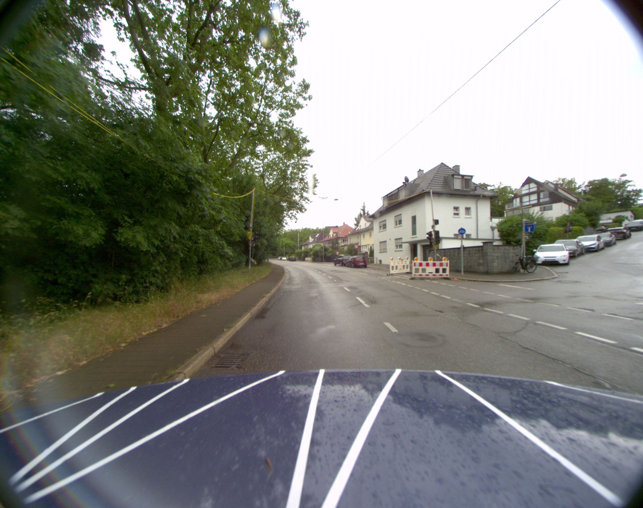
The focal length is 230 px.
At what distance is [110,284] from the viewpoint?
540cm

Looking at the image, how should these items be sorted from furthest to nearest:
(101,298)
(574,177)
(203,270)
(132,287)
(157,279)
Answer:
(574,177) > (203,270) > (157,279) > (132,287) > (101,298)

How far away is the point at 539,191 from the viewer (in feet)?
160

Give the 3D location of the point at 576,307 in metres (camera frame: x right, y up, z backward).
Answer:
(7.33, -1.49, -6.53)

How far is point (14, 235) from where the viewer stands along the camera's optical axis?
10.7 feet

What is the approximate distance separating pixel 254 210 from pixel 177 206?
11.0 m

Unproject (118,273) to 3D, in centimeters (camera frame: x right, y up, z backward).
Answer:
(-537, -46, -594)

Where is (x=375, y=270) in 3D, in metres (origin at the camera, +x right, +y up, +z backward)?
(5.25, -1.45, -22.57)

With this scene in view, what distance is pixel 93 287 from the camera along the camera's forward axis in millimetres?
5015

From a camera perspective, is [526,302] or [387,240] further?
[387,240]

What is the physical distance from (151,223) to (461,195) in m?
26.2

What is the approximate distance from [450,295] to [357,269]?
1532 centimetres

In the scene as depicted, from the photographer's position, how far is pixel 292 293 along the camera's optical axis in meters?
10.5

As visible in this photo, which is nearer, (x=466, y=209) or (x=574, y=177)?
(x=466, y=209)

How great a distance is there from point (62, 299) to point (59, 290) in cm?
56

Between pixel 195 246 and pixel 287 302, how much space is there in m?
5.51

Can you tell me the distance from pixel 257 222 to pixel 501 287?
14.6 meters

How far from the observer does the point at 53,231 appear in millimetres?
3742

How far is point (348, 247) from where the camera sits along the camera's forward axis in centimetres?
5570

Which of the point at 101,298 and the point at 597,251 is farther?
the point at 597,251

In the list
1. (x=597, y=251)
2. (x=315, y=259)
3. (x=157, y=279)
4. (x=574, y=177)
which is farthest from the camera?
(x=574, y=177)

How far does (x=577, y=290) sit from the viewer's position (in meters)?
8.95

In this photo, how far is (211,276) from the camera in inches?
419
